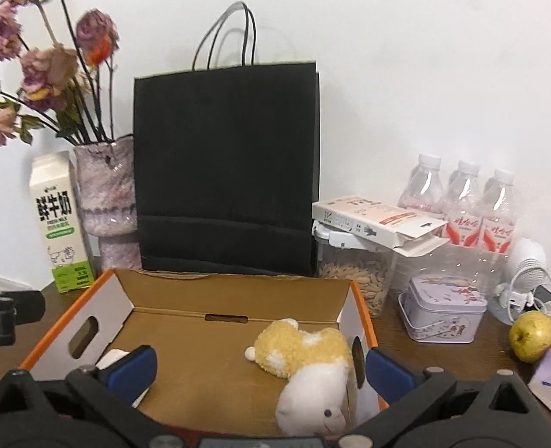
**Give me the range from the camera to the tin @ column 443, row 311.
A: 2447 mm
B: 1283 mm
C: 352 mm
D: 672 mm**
C: 352 mm

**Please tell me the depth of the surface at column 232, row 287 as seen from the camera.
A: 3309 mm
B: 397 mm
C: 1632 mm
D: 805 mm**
B: 397 mm

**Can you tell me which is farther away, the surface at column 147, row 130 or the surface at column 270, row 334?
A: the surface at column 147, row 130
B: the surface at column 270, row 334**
A: the surface at column 147, row 130

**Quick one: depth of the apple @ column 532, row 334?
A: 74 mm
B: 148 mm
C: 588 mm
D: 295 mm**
D: 295 mm

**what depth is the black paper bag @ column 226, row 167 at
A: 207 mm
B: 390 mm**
B: 390 mm

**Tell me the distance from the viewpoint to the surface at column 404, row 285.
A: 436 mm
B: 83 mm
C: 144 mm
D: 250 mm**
A: 436 mm

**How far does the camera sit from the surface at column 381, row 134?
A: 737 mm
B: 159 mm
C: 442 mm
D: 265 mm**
C: 442 mm

